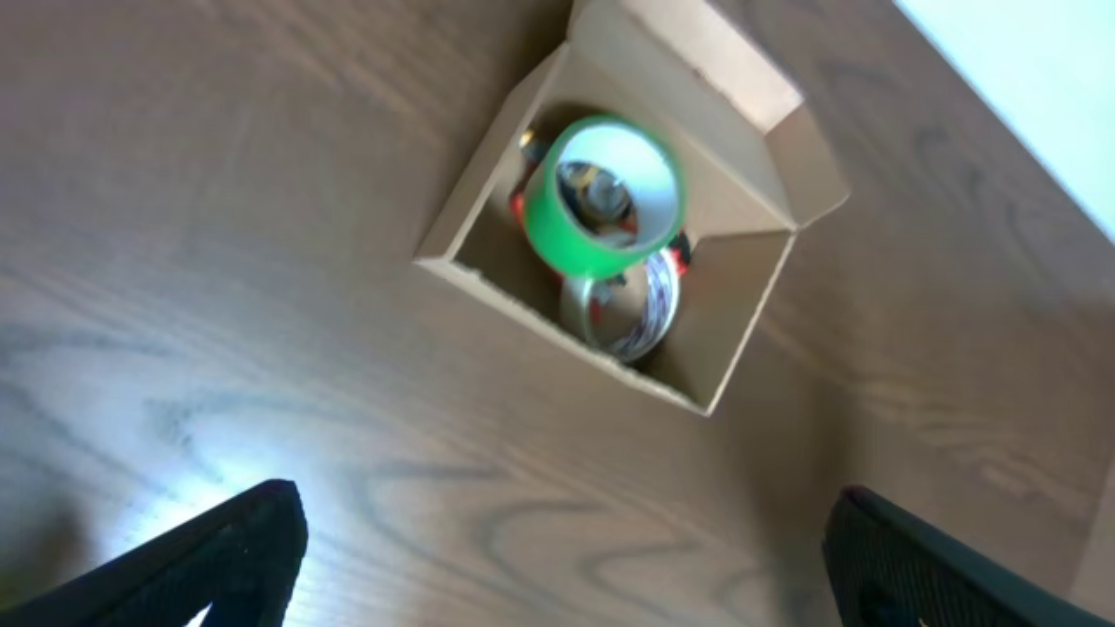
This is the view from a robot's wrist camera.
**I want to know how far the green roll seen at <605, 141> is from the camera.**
337 mm.

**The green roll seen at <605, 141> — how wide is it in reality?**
87 mm.

